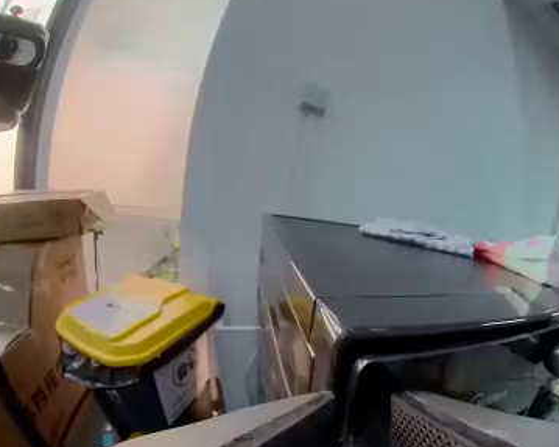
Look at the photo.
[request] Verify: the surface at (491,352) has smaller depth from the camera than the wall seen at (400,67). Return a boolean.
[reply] true
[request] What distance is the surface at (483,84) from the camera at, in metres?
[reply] approximately 0.833 metres
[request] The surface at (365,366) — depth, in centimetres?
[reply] approximately 8.9 centimetres
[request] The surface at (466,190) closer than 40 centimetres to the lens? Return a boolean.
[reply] false
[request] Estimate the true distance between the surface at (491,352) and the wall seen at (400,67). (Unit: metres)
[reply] approximately 1.054 metres
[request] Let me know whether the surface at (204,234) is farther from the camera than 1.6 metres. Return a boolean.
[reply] false
